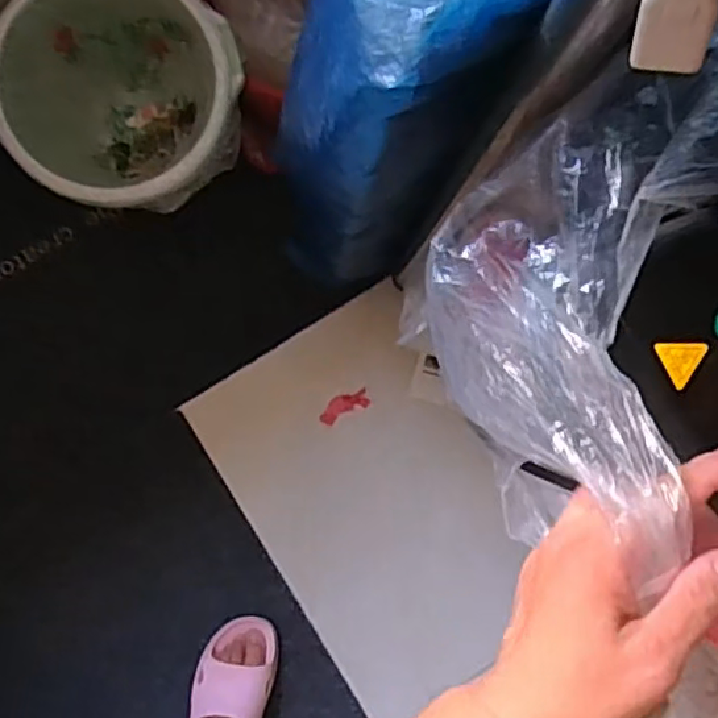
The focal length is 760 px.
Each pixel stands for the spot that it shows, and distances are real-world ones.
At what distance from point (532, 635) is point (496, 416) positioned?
0.360ft

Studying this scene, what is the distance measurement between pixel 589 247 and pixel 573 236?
0.010 m

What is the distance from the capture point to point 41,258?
1.059 metres

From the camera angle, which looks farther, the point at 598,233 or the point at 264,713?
the point at 264,713

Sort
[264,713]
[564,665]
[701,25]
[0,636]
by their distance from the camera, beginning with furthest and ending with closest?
[0,636]
[264,713]
[564,665]
[701,25]

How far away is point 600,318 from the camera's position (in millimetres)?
399

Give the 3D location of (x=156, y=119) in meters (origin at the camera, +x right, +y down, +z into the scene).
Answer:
(-0.277, -0.327, 1.023)

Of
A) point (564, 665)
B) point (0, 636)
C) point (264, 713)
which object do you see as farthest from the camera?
point (0, 636)

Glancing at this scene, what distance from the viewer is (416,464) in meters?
1.112

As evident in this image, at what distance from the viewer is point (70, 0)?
0.814 metres

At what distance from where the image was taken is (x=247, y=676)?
0.999m

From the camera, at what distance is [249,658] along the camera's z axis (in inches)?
39.75

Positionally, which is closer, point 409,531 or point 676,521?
point 676,521

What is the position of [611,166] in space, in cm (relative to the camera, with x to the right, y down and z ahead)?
(13.5, -10.3, 40.4)

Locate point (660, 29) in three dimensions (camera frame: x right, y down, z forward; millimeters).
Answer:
(96, -104, 239)

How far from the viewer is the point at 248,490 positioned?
3.470 feet

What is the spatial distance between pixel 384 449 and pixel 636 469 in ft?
2.667

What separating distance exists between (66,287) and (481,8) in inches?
35.61

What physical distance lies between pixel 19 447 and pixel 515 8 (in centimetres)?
103.8

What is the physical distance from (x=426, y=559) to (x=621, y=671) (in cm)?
81.2

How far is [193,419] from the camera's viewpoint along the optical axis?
103.5 centimetres

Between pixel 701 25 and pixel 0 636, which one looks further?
pixel 0 636

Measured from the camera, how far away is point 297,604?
3.458ft
